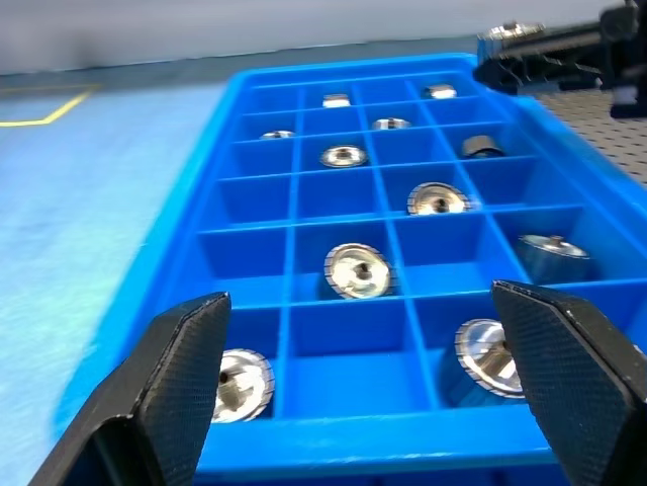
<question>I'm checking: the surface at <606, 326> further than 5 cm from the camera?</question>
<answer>Yes.</answer>
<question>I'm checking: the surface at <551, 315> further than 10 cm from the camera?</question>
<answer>No.</answer>
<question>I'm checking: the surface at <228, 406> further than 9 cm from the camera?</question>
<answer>Yes.</answer>
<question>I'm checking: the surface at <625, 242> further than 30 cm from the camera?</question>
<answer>No.</answer>
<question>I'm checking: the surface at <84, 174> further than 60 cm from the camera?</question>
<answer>No.</answer>
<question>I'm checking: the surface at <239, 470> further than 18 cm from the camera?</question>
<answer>No.</answer>
